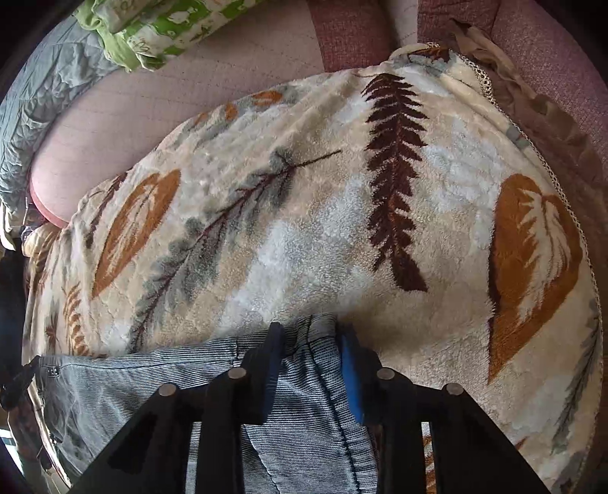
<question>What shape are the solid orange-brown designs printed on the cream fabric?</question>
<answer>Pointed leaf shapes</answer>
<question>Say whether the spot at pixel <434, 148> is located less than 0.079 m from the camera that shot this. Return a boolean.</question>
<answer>False</answer>
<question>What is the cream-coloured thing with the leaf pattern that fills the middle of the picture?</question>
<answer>A plush blanket</answer>
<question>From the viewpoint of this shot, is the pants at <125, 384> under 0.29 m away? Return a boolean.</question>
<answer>True</answer>
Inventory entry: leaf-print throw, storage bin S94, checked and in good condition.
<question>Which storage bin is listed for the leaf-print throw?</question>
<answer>The leaf-print throw is listed in storage bin S94.</answer>
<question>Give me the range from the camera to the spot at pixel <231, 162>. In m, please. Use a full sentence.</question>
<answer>In this image, the depth of the spot at pixel <231, 162> is roughly 0.182 m.</answer>
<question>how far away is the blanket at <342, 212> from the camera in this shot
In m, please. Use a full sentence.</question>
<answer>Relative to the camera, the blanket at <342, 212> sits at a depth of 0.141 m.</answer>
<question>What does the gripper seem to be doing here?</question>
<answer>Handling or folding a denim garment</answer>
